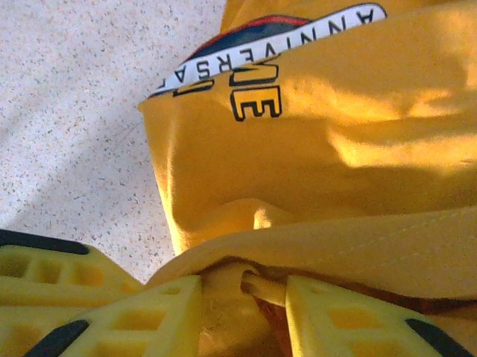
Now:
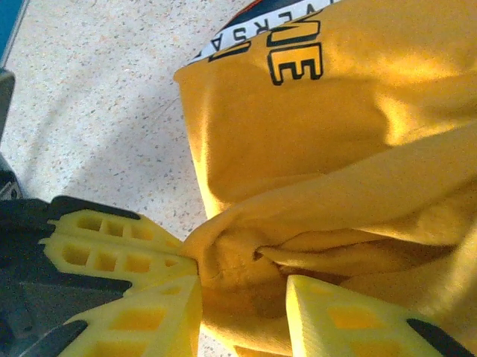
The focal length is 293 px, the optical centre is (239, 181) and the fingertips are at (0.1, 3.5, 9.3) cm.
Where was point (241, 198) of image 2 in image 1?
[205, 225]
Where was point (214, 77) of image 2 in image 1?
[178, 112]
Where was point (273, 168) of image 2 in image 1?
[237, 195]
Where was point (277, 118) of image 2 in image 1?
[240, 151]
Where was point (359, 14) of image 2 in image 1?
[312, 62]
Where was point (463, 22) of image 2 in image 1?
[398, 75]
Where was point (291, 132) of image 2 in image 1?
[253, 164]
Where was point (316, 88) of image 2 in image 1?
[275, 125]
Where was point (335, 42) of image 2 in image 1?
[292, 85]
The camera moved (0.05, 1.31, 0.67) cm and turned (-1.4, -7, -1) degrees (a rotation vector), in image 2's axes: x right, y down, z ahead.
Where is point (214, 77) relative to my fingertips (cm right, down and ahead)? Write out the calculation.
In image 1: (178, 112)
Lens distortion: small
With the camera's turn undone = (178, 112) rotated by (1.4, 7, 1) degrees = (216, 105)
Shift in y = 105 − 77 = 28 px
Pixels from centre = 105 − 181 = -76 px
Depth = (focal length × move down − pixels from centre × move ahead) / shift = (293 × 1.31 − (-76) × 0.67) / 28 = (383.83 − (-50.92)) / 28 = 434.75 / 28 = 15.5 cm
Right of the camera = (x − centre x) × depth / focal length = (214 − 239) × 15.5 / 293 = -1.3 cm
Down from the camera = (y − centre y) × depth / focal length = (77 − 181) × 15.5 / 293 = -5.5 cm
Offset = (right, down, depth) − fingertips = (-1.3, -5.5, 15.5) − (0.1, 3.5, 9.3) = (-1.4, -9.0, 6.2) cm
Would closing now pinch that exact spot? no
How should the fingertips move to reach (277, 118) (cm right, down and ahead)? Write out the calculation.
In image 1: (240, 151)
Lens distortion: small
With the camera's turn undone = (240, 151) rotated by (1.4, 7, 1) degrees = (277, 144)
Shift in y = 144 − 118 = 26 px
Pixels from centre = 144 − 181 = -37 px
Depth = (focal length × move down − pixels from centre × move ahead) / shift = (293 × 1.31 − (-37) × 0.67) / 26 = (383.83 − (-24.79)) / 26 = 408.62 / 26 = 15.7 cm
Right of the camera = (x − centre x) × depth / focal length = (277 − 239) × 15.7 / 293 = 2.0 cm
Down from the camera = (y − centre y) × depth / focal length = (118 − 181) × 15.7 / 293 = -3.4 cm
Offset = (right, down, depth) − fingertips = (2.0, -3.4, 15.7) − (0.1, 3.5, 9.3) = (1.9, -6.9, 6.4) cm
Would closing now pinch that exact spot? no
